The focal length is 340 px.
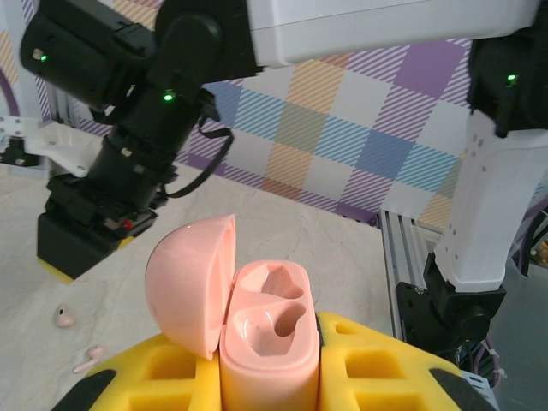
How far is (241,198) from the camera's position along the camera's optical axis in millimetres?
644

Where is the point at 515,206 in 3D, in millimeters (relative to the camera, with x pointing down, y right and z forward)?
(0, 225, 304)

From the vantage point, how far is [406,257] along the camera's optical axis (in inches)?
24.59

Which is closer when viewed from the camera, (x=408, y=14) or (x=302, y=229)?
(x=408, y=14)

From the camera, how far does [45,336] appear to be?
0.359 meters

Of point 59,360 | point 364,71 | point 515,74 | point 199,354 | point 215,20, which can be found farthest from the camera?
point 364,71

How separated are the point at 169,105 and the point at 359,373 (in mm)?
231

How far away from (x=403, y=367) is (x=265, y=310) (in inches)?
1.16

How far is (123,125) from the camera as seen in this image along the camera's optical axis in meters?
0.258

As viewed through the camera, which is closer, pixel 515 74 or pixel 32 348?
pixel 515 74

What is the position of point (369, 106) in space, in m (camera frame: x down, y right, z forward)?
(-0.187, 0.187, 0.626)

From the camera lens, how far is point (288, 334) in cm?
7.6

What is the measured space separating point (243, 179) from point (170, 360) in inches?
27.67

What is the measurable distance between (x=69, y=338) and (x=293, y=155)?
1.659 feet

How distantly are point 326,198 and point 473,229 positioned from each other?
0.433 meters

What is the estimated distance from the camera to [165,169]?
0.284 metres

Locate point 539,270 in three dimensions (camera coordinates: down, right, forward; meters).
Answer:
(0.134, 0.572, 0.702)

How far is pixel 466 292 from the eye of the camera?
368 millimetres

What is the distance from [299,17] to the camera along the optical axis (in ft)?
0.693

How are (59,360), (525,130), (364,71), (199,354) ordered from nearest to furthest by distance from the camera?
(199,354)
(525,130)
(59,360)
(364,71)

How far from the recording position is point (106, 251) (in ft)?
0.882

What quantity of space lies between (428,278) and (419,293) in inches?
5.44

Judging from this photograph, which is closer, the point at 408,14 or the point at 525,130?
the point at 408,14
